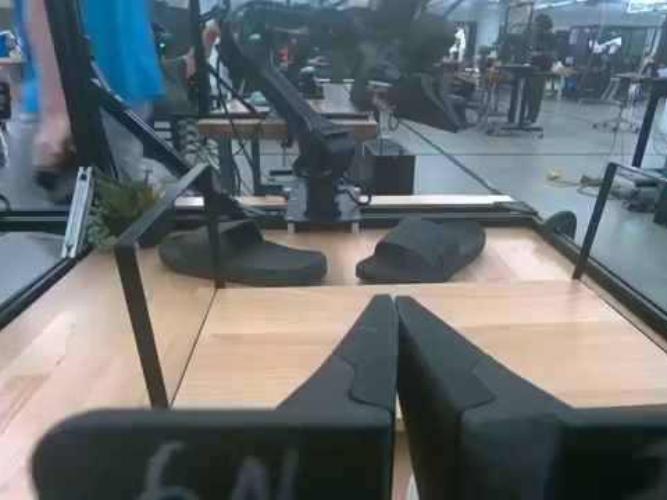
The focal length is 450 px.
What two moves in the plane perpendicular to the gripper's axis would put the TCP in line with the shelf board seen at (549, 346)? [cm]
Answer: Shift 16.2 cm to the right and 16.2 cm down.
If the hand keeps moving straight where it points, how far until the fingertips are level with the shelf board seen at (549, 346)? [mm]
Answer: Roughly 239 mm ahead of the tips.
